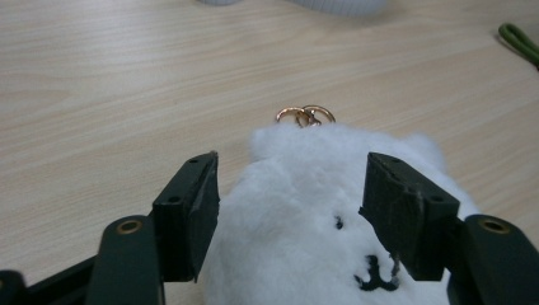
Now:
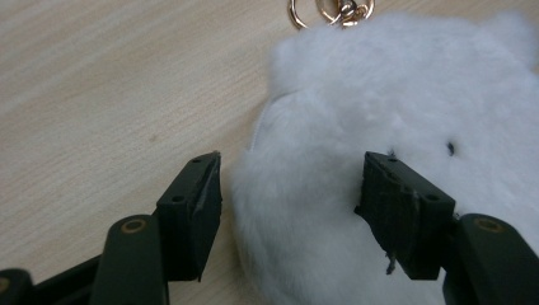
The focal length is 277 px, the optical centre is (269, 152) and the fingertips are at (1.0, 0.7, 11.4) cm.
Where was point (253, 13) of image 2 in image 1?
[249, 122]
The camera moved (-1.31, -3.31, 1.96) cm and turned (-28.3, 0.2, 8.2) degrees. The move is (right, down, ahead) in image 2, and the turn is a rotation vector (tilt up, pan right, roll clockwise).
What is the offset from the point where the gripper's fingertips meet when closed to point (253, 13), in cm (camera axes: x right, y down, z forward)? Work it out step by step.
In image 1: (249, 122)
Lens distortion: small
With the camera's turn undone = (249, 122) rotated by (28.3, -0.2, -8.2) degrees = (228, -33)
Parallax in y = -33 - 13 = -46 px
Pixels from centre = -33 - 152 = -185 px
Depth = (focal length × move down - pixels from centre × move ahead) / parallax = (277 × (-3.31) - (-185) × 1.96) / (-46) = (-916.87 - (-362.6)) / (-46) = -554.27 / (-46) = 12.0 cm
Right of the camera = (x - centre x) × depth / focal length = (253 - 269) × 12.0 / 277 = -0.7 cm
Down from the camera = (y - centre y) × depth / focal length = (13 - 152) × 12.0 / 277 = -6.0 cm
Offset = (right, down, depth) - fingertips = (-0.7, -6.0, 12.0) - (1.0, 0.7, 11.4) = (-1.7, -6.7, 0.6) cm
Between the fingers? no
